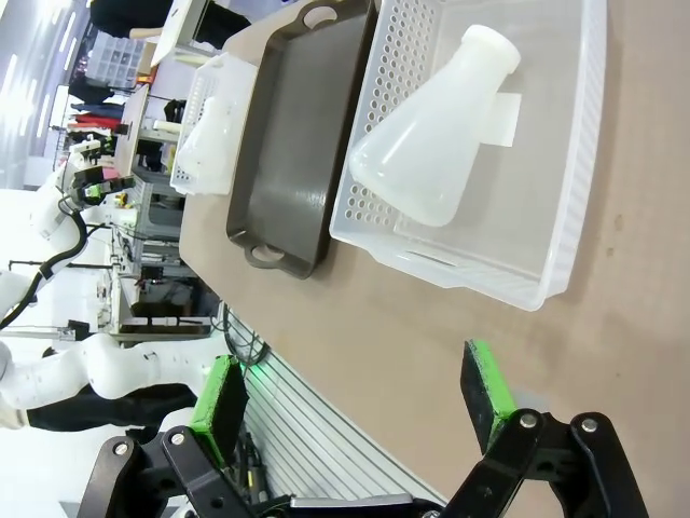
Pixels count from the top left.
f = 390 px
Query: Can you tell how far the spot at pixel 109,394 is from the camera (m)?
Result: 0.733 m
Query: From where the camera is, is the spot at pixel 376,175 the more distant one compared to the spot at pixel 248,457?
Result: no
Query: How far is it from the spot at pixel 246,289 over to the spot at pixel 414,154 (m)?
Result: 0.445 m
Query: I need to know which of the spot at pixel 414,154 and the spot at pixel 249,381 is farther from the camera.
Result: the spot at pixel 249,381
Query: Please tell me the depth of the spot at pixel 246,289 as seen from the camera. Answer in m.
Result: 0.660 m
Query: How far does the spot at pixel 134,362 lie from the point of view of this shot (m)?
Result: 0.808 m
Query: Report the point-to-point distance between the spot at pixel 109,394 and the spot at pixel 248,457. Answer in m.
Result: 0.370 m
